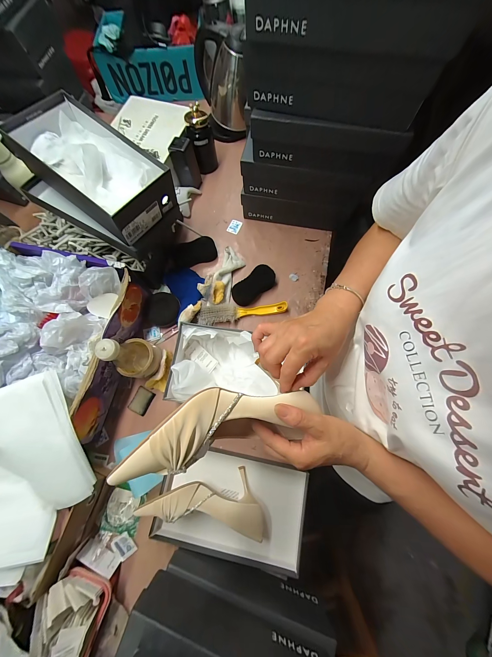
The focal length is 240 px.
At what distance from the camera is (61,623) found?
419 mm

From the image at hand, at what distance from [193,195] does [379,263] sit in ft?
2.107

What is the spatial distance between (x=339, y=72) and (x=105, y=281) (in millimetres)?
562

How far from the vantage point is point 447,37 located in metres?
0.310

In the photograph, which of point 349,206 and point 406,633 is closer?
point 349,206

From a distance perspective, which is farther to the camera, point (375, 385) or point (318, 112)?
point (318, 112)

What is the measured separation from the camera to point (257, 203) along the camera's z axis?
65.0 centimetres

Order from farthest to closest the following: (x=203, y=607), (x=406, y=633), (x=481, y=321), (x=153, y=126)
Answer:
1. (x=406, y=633)
2. (x=153, y=126)
3. (x=203, y=607)
4. (x=481, y=321)

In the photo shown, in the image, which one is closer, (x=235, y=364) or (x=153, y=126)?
(x=235, y=364)

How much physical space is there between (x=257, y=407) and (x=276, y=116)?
524mm

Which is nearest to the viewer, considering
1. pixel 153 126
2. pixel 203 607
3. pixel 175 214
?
pixel 203 607

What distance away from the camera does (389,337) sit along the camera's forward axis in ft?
0.790

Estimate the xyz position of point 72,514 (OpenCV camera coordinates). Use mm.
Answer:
(-338, 363, 462)

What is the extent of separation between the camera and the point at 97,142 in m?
0.515

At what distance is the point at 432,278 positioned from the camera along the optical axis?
20.8 centimetres

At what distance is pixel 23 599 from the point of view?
1.311ft

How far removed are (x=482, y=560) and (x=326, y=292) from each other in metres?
0.321

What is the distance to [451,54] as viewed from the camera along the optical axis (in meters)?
0.326

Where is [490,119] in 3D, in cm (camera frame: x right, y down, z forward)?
(18.3, -15.6, 17.7)

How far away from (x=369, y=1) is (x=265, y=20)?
0.448 ft

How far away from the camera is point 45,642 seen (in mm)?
389

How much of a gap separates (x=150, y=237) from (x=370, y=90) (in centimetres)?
47.5

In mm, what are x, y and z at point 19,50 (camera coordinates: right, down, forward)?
(-557, -683, 583)
